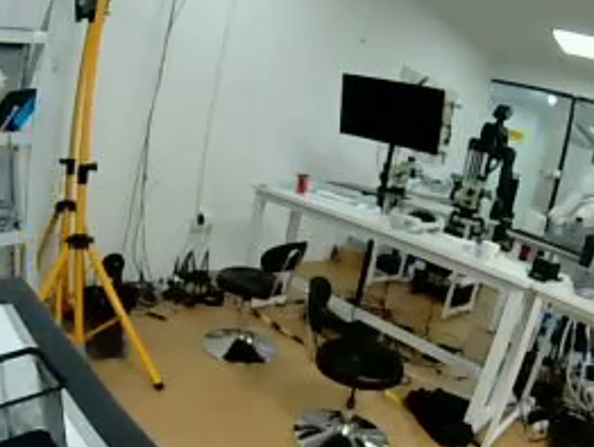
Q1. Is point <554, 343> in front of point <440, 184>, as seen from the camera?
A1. Yes

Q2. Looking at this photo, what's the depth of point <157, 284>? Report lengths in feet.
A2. 9.3 ft

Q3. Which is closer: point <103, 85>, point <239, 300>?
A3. Point <103, 85>

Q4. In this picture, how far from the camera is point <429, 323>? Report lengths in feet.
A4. 10.3 ft

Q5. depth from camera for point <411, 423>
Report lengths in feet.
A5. 6.2 ft

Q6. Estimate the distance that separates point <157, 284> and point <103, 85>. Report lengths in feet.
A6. 4.1 ft

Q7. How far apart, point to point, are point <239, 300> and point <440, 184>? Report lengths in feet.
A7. 7.0 ft

